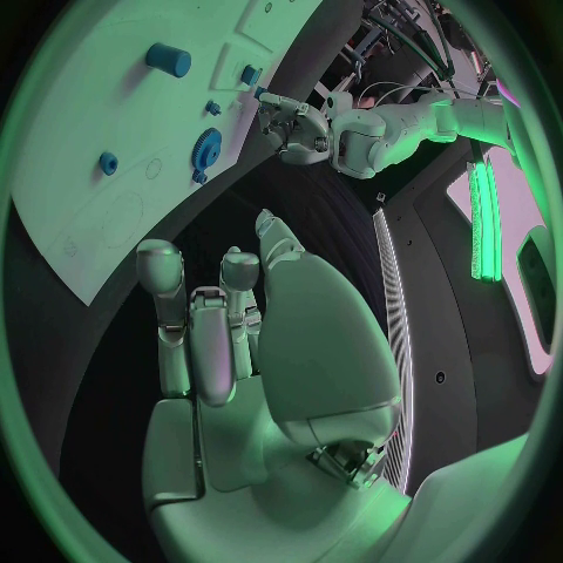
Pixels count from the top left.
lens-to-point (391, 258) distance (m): 1.79
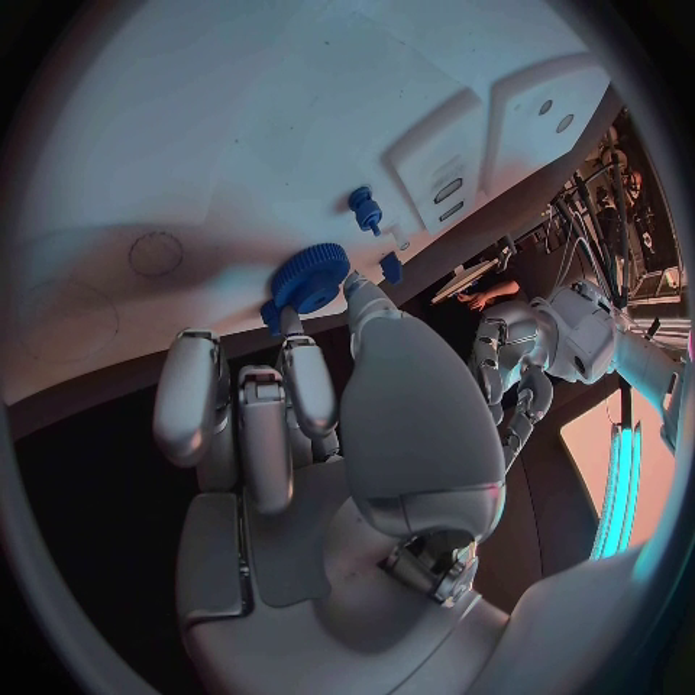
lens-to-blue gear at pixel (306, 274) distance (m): 0.11
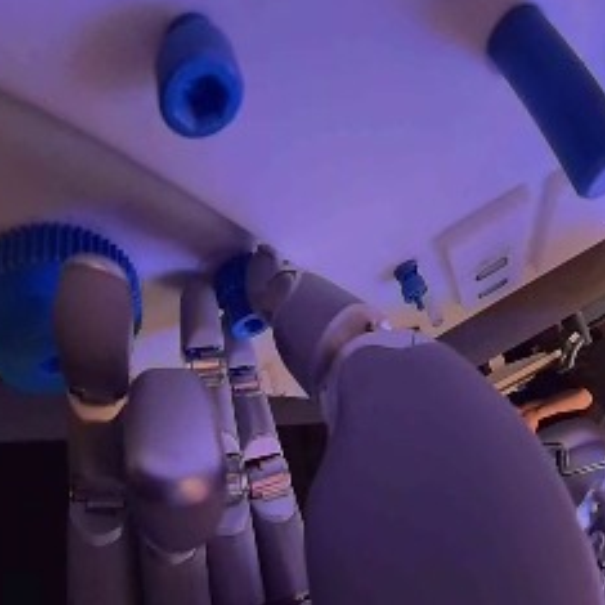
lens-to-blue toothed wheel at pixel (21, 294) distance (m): 0.08
